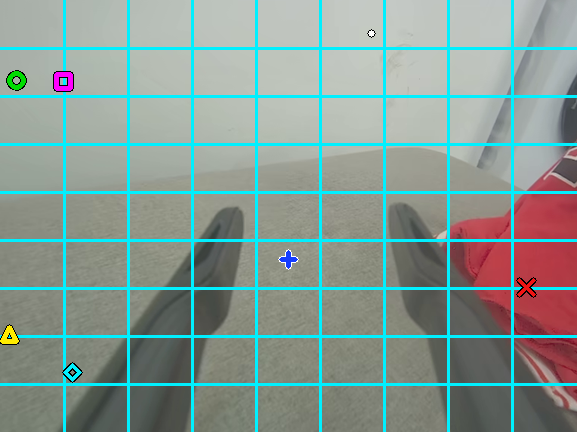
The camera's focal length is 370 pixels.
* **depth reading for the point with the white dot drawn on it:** 0.659 m
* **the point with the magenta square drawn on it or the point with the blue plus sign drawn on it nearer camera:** the point with the blue plus sign drawn on it
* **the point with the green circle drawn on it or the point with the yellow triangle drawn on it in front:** the point with the yellow triangle drawn on it
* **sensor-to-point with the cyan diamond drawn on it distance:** 0.198 m
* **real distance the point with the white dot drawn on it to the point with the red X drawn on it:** 0.568 m
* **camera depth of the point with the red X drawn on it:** 0.253 m
